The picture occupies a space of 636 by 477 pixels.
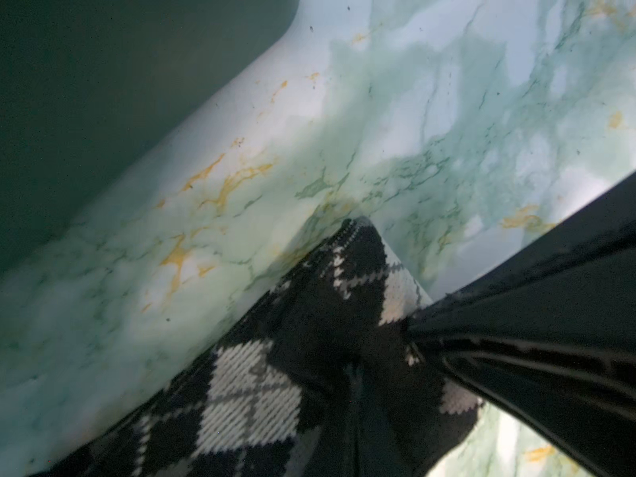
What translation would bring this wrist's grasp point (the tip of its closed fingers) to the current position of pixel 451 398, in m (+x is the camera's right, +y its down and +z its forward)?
(0.038, 0.010, 0.000)

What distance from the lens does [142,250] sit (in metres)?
0.105

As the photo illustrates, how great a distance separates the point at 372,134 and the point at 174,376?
11.3 centimetres

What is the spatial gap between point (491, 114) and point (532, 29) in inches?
1.73

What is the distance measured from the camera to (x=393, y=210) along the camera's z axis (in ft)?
0.353

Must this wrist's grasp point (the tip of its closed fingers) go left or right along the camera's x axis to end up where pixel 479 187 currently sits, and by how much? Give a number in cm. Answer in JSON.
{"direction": "right", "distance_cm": 6.0}

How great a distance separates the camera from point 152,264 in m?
0.105

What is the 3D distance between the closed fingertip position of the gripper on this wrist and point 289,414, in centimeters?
2.5

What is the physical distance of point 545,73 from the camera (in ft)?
0.351

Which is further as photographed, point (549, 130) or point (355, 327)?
point (549, 130)

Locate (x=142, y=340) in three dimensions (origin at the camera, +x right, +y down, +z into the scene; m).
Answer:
(-0.061, 0.033, 0.107)

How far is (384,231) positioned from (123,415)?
113 mm

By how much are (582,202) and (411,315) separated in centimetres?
10.3

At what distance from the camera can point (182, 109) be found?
0.336 ft

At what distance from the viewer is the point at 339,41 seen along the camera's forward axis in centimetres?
10.3

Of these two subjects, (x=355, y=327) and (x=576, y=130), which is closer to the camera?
(x=355, y=327)

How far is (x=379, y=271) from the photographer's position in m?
0.087

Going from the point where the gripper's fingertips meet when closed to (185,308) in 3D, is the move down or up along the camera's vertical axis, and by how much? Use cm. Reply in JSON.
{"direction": "up", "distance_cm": 2.2}

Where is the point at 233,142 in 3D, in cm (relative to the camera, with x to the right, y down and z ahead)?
(-3.1, -3.4, 10.4)

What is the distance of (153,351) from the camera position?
10.7 centimetres

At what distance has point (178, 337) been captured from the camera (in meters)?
0.107

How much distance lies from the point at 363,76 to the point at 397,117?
0.068 feet

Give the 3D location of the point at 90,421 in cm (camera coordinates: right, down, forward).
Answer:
(-7.7, 5.8, 10.8)
